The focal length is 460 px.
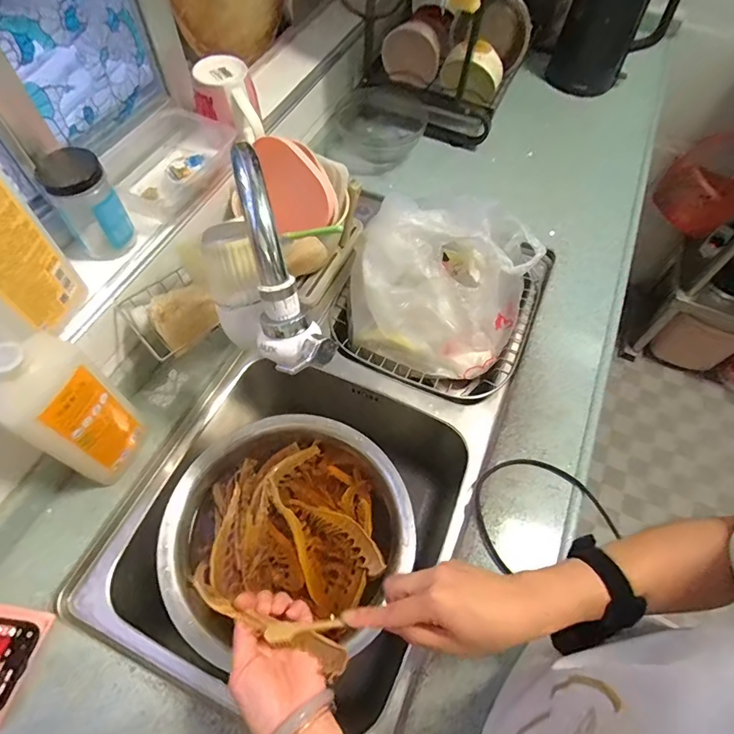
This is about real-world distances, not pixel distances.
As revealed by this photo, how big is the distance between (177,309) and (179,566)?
0.29 meters

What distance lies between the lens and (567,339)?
0.68m

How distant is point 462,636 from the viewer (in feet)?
1.13

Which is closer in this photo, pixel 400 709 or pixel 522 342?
pixel 400 709

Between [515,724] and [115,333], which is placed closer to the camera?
[515,724]

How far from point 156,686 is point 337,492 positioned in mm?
292

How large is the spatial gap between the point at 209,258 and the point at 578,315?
55.4 centimetres

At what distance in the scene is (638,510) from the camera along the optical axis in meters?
1.36

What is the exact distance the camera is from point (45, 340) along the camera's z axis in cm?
40.9

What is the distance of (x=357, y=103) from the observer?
0.91 meters

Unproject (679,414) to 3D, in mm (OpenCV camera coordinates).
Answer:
(1042, 159, 1535)

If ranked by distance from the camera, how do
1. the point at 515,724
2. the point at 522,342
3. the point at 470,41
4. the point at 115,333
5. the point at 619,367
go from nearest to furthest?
the point at 515,724 → the point at 115,333 → the point at 522,342 → the point at 470,41 → the point at 619,367

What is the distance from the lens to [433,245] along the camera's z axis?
63.5cm

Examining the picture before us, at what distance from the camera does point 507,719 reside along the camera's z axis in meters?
0.38

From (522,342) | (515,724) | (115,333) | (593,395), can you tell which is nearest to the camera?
(515,724)

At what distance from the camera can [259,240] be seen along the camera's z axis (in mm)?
369

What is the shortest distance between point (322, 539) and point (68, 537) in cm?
29.5

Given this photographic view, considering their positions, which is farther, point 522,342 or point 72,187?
point 522,342

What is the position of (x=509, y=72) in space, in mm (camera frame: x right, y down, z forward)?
(312, -644, 1004)

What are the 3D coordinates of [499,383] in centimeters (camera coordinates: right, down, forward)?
(19.1, 2.4, 66.3)

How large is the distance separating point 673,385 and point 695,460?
268mm

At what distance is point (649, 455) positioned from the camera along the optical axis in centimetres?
145.1

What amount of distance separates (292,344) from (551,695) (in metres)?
0.34
